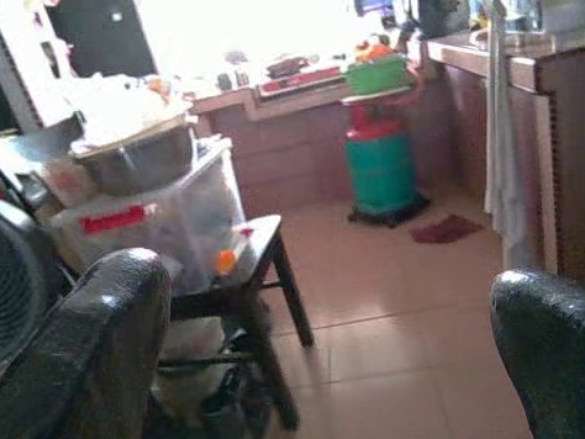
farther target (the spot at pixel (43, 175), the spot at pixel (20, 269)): spot at pixel (43, 175)
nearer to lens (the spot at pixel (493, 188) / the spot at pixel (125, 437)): spot at pixel (125, 437)
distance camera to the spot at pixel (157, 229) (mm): 985
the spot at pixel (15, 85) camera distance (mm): 1172
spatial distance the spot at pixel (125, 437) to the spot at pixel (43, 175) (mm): 1105
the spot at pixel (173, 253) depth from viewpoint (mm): 1004
